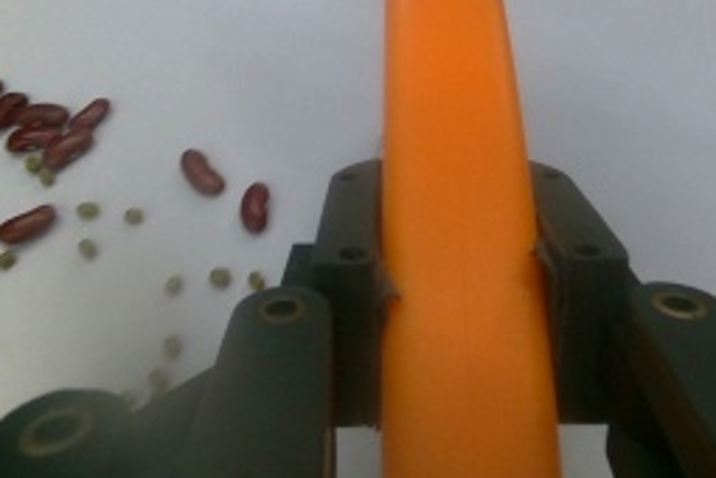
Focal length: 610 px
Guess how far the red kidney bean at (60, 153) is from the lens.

18.5 cm

